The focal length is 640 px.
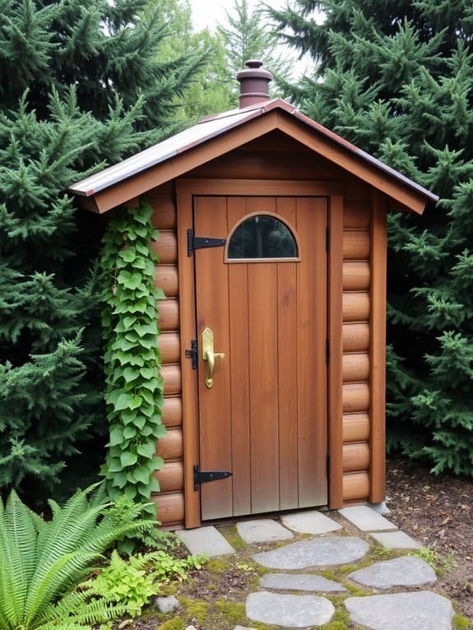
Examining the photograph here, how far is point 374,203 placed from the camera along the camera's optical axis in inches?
190

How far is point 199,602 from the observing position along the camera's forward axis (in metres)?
3.61

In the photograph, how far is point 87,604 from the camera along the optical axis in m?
3.62

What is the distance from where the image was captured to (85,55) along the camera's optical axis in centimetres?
573

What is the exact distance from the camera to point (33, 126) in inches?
189

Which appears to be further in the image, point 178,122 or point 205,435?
point 178,122

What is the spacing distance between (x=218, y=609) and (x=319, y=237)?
8.46 feet

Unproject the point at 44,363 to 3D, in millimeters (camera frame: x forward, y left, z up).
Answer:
(4453, 1329, -338)

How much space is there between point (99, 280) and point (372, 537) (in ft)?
8.69

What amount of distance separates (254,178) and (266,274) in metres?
0.68

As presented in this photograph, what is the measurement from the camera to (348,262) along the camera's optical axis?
488cm

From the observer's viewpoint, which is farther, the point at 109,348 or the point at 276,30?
the point at 276,30

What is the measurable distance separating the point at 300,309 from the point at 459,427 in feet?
6.97

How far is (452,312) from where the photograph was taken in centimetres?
558

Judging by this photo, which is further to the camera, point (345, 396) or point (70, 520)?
point (345, 396)

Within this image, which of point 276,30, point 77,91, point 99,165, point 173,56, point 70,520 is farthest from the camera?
point 173,56

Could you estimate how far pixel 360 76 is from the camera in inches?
266

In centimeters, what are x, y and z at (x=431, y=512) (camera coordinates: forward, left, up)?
(512, -155, -157)

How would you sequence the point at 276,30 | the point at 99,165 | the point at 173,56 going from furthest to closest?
the point at 173,56 → the point at 276,30 → the point at 99,165

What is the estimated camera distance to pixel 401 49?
6145 millimetres

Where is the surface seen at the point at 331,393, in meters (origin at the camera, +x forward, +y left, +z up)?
(4.86, -0.72, -0.59)

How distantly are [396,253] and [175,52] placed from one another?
14.7 metres

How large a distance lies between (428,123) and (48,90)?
138 inches
